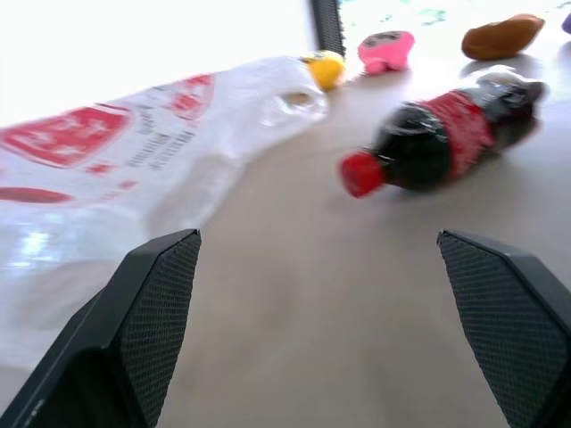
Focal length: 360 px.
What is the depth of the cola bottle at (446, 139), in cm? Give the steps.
True size ~ 5.6 cm
Endpoints: (429, 100), (462, 174)
Apparent size = sqrt((462 - 429)**2 + (174 - 100)**2) = 81 px
Distance = focal length * true size / apparent size = 360 * 5.6 / 81 = 24.9 cm
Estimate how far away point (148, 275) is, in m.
0.07
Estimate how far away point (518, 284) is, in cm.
6.8
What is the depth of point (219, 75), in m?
0.36
